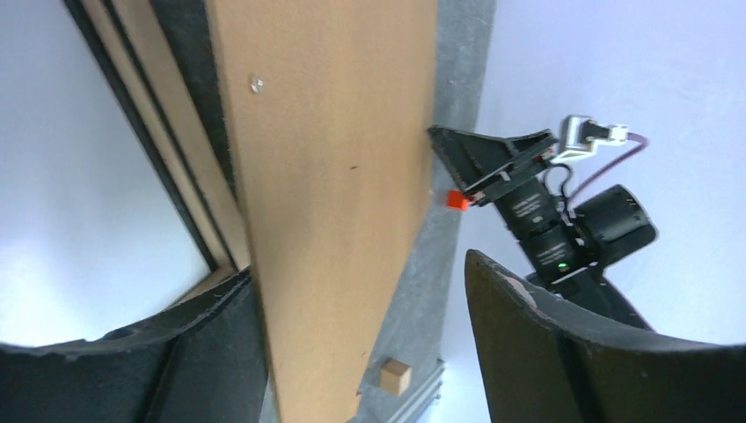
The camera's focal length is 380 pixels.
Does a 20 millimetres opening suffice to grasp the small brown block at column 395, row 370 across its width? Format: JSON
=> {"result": false}
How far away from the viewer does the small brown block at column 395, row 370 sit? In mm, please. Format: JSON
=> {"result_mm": 491}
